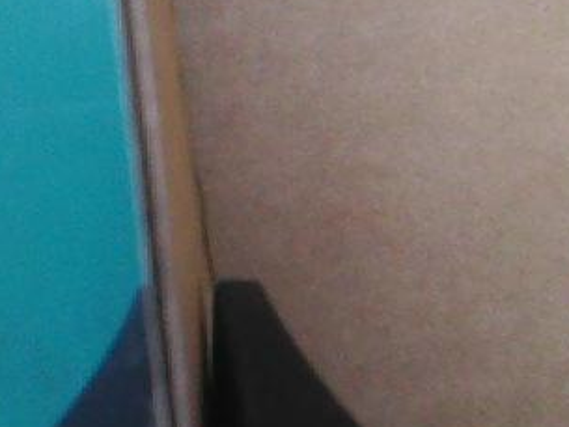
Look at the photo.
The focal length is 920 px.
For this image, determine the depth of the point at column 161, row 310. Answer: 0.107 meters
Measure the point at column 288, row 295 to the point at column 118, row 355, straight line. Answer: 0.097 meters
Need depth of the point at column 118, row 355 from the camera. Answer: 0.097 meters
